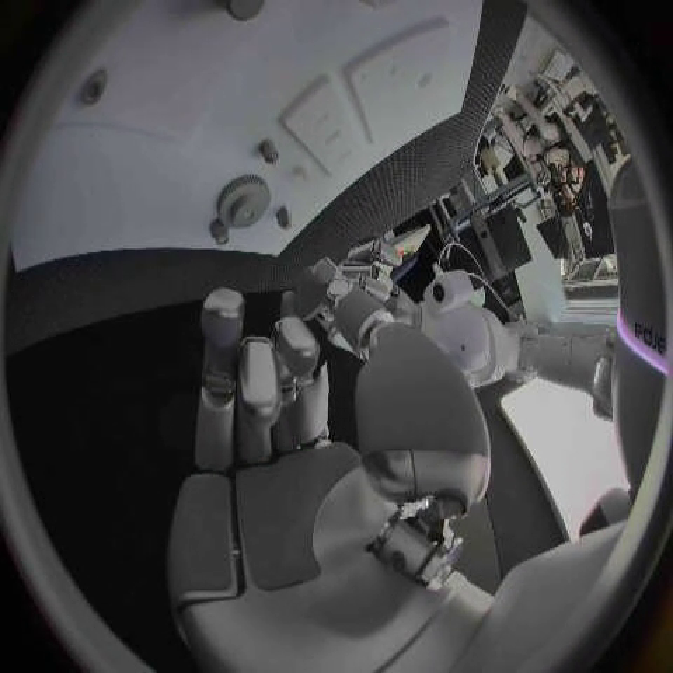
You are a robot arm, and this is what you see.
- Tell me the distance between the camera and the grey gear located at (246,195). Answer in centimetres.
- about 16.0 centimetres
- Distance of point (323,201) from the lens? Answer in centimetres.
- about 27.0 centimetres
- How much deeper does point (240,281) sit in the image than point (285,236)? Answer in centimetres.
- about 5.1 centimetres
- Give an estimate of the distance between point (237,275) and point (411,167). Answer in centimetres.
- about 37.1 centimetres
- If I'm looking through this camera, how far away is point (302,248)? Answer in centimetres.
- about 39.3 centimetres
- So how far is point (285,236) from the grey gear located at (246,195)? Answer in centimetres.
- about 14.5 centimetres
